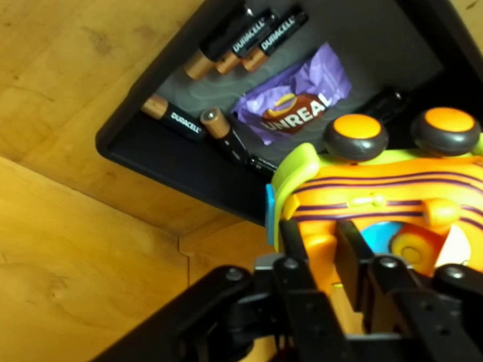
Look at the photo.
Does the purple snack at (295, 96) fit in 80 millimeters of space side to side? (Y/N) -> Y
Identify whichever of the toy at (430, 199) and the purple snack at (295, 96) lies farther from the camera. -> The purple snack is deeper.
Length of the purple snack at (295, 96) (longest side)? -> 2.6 inches or so.
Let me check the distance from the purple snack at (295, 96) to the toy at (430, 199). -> I get 4.1 inches.
